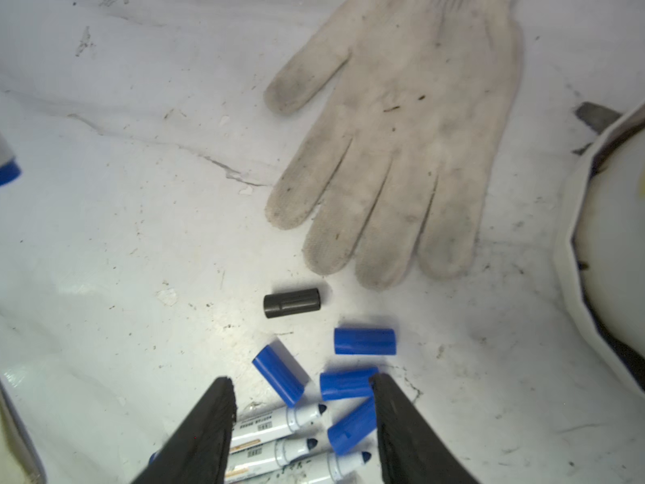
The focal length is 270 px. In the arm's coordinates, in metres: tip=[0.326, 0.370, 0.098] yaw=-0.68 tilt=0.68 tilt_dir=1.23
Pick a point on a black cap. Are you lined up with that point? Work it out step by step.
Black cap: at (300, 301)
Spot straight below the gripper: (327, 343)
Gap right in the picture ≈ -0.015 m
Gap up in the picture ≈ 0.023 m
Picture right, in the arm's axes = (cos(yaw), sin(yaw)) = (cos(-0.68), sin(-0.68)) = (0.778, -0.629)
Picture up, in the arm's axes = (-sin(yaw), cos(yaw)) = (0.629, 0.778)
Move = gap right · picture right + gap up · picture up = -0.015 · (0.778, -0.629) + 0.023 · (0.629, 0.778) = (0.003, 0.027) m
Target = tip + move = (0.326, 0.370) + (0.003, 0.027) = (0.329, 0.397) m
Distance to move = √(0.003² + 0.027²) = 0.027 m
Lined up (within 0.02 m)? 0.027 ≥ 0.02, so no
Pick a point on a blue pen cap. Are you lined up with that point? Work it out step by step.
Blue pen cap: at (267, 361)
Spot straight below the gripper: (327, 343)
Gap right in the picture ≈ -0.036 m
Gap up in the picture ≈ -0.011 m
Picture right, in the arm's axes = (cos(yaw), sin(yaw)) = (cos(-0.68), sin(-0.68)) = (0.778, -0.629)
Picture up, in the arm's axes = (-sin(yaw), cos(yaw)) = (0.629, 0.778)
Move = gap right · picture right + gap up · picture up = -0.036 · (0.778, -0.629) + (-0.011) · (0.629, 0.778) = (-0.035, 0.014) m
Target = tip + move = (0.326, 0.370) + (-0.035, 0.014) = (0.291, 0.384) m
Distance to move = √((-0.035)² + 0.014²) = 0.038 m
Lined up (within 0.02 m)? 0.038 ≥ 0.02, so no
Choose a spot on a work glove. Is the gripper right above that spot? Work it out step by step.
Work glove: at (399, 147)
Spot straight below the gripper: (327, 343)
Gap right in the picture ≈ 0.046 m
Gap up in the picture ≈ 0.108 m
Picture right, in the arm's axes = (cos(yaw), sin(yaw)) = (cos(-0.68), sin(-0.68)) = (0.778, -0.629)
Picture up, in the arm's axes = (-sin(yaw), cos(yaw)) = (0.629, 0.778)
Move = gap right · picture right + gap up · picture up = 0.046 · (0.778, -0.629) + 0.108 · (0.629, 0.778) = (0.104, 0.055) m
Target = tip + move = (0.326, 0.370) + (0.104, 0.055) = (0.430, 0.425) m
Distance to move = √(0.104² + 0.055²) = 0.118 m
Lined up (within 0.02 m)? 0.118 ≥ 0.02, so no
